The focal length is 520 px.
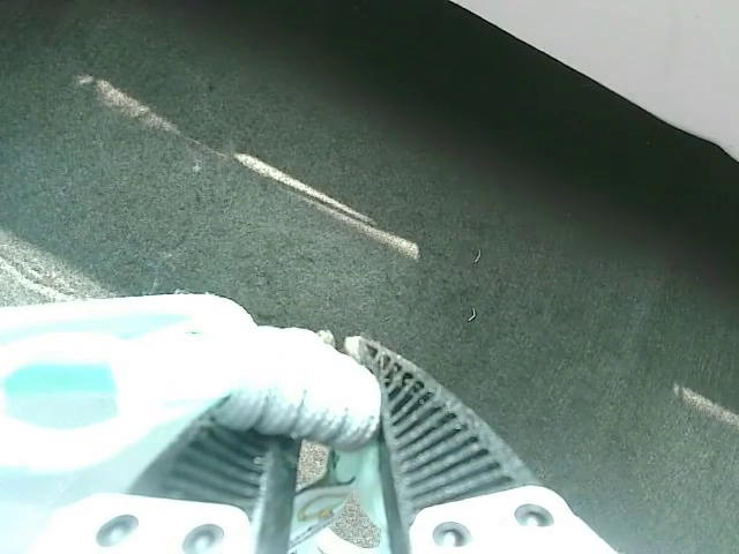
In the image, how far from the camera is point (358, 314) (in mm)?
311

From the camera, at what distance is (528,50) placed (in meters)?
0.37

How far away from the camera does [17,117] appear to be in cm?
31.2

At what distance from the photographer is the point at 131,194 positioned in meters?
0.31

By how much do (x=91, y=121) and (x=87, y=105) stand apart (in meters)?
0.01

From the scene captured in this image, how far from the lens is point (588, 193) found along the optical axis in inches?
13.72

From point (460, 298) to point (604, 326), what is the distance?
9.4 cm

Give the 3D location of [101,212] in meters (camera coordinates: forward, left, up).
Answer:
(0.305, 0.167, 0.038)

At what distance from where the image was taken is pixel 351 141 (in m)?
0.34

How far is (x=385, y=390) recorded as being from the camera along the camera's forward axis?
111 millimetres

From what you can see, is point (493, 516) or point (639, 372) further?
point (639, 372)

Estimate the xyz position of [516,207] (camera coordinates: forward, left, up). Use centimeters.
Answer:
(34.0, -8.5, 4.6)

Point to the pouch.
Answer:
[128, 364]

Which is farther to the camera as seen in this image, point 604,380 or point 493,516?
point 604,380

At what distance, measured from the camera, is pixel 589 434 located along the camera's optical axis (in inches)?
12.29

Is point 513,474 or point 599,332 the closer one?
point 513,474

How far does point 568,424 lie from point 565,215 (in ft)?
0.43

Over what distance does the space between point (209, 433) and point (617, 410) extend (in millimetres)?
287
